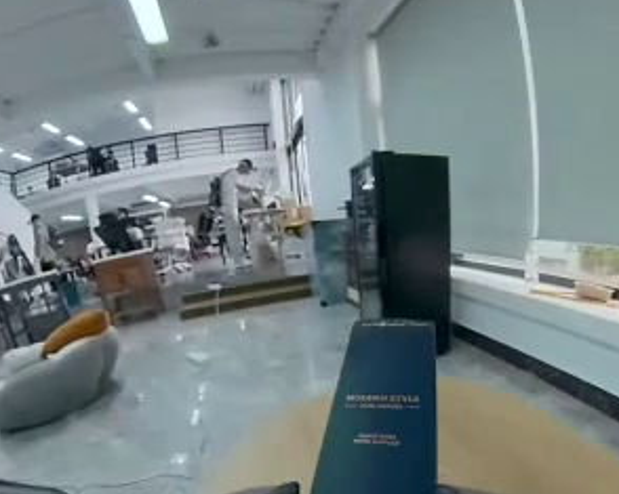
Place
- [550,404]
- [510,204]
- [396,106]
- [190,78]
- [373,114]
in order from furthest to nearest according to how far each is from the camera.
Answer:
[190,78] > [373,114] > [396,106] > [510,204] > [550,404]

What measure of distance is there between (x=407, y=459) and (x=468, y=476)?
0.287m

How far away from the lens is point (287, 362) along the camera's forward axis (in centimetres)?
172.4

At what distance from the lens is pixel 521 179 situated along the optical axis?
140.8 centimetres

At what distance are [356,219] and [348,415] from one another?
1622 mm

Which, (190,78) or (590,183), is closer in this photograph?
(590,183)

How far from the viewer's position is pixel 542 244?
4.239 ft

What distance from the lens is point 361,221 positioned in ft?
5.373

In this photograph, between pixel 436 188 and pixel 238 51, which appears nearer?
pixel 436 188

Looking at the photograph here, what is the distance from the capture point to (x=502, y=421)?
34.0cm

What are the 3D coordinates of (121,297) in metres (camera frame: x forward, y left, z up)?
(3.357, 2.100, -0.463)

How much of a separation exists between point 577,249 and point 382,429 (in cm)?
153.0

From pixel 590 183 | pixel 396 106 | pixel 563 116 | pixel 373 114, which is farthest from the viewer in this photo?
pixel 373 114

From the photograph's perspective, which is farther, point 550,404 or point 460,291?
point 460,291

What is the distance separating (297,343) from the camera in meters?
2.024

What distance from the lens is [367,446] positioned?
0.303 ft

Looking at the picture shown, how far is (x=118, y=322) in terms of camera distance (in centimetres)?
334.0

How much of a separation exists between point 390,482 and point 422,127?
253.3cm

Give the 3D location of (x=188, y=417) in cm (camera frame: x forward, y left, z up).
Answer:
(125.7, 56.8, -72.0)

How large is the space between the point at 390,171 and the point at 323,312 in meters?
1.588

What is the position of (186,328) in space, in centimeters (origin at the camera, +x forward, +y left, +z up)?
(276.0, 112.2, -69.0)

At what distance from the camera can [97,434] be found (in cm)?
118.7

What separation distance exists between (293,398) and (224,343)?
1.046 meters
